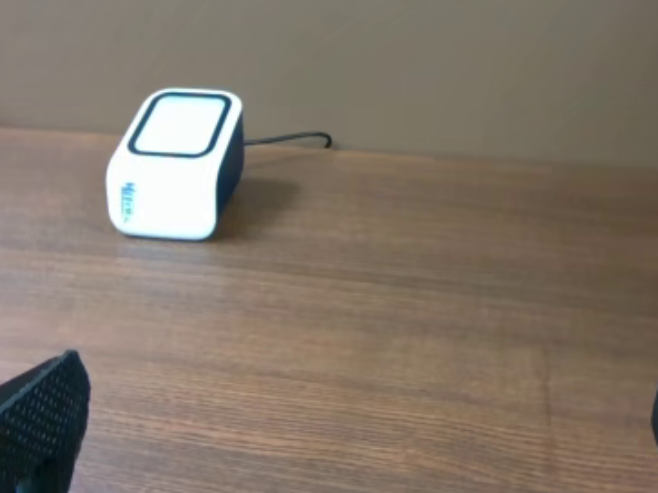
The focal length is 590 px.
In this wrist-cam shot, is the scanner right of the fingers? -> No
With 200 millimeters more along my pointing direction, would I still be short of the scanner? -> Yes
